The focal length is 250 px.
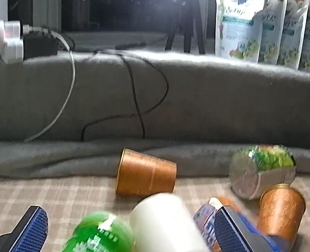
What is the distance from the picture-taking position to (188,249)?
0.714 ft

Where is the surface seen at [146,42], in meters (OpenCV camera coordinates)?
(-0.034, -0.391, 1.132)

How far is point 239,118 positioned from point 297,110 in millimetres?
143

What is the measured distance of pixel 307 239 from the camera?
0.305 metres

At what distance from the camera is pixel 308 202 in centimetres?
38.7

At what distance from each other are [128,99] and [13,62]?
0.703 ft

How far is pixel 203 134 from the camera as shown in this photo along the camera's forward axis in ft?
1.549

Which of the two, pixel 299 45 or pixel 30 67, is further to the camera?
pixel 299 45

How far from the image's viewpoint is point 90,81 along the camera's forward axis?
1.346 feet

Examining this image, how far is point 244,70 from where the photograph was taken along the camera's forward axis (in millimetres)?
440

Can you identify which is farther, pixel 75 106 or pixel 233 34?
pixel 233 34

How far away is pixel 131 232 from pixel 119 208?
103 millimetres

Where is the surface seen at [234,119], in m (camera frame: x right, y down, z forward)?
(0.152, -0.013, 0.468)

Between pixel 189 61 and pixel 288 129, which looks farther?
pixel 288 129

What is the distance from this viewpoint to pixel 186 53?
47.9cm

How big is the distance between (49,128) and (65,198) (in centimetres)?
14.2

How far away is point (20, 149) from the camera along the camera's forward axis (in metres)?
0.398
